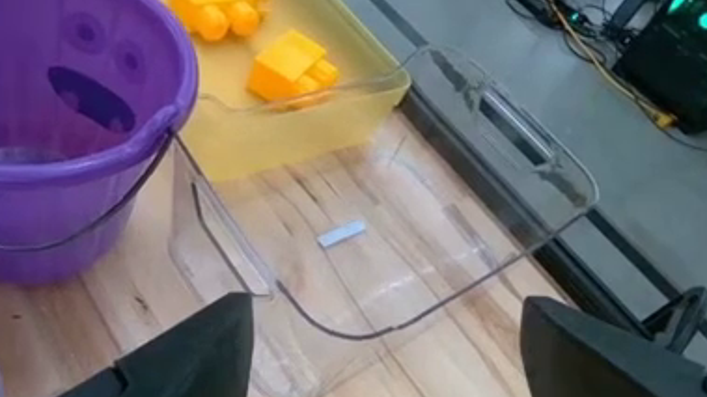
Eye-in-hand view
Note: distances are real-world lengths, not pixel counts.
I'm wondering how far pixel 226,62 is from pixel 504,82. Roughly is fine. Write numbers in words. two hundred eight centimetres
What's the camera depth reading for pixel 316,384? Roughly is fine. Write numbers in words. thirty-seven centimetres
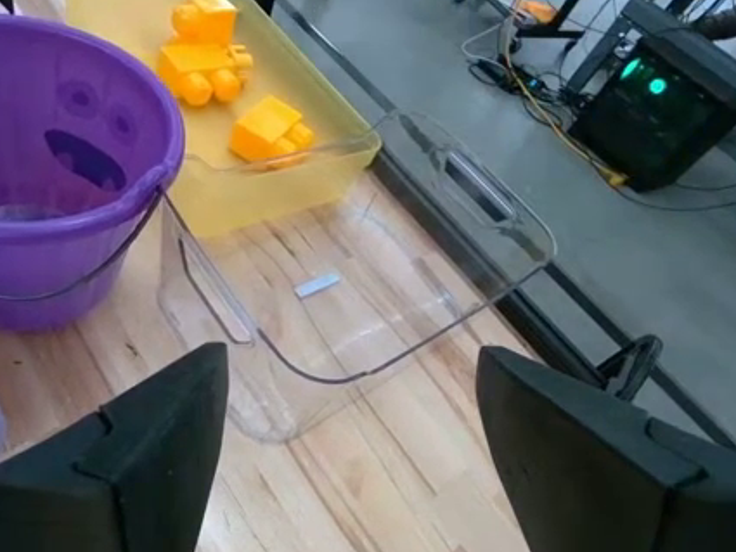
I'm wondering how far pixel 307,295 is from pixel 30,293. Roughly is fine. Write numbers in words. twenty-one centimetres
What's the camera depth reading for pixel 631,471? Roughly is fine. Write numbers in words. seven centimetres
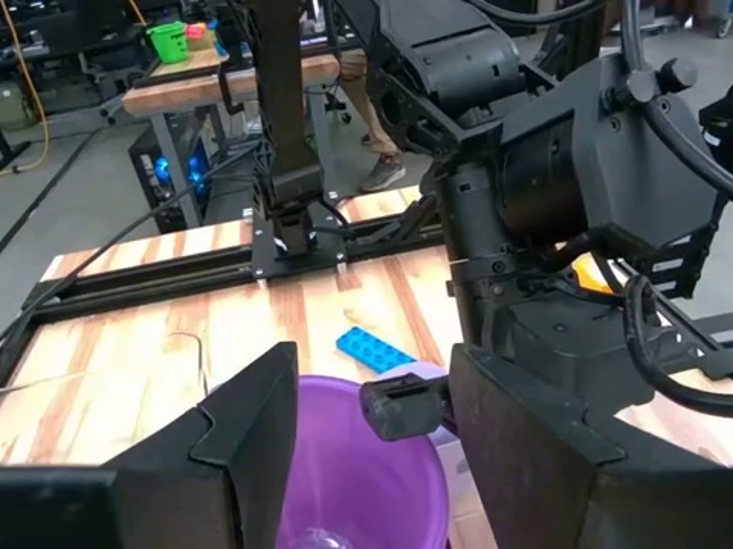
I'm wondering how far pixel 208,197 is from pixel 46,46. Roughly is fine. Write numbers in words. two hundred twenty-seven centimetres
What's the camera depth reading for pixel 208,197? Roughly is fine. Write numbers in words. two hundred twenty-six centimetres
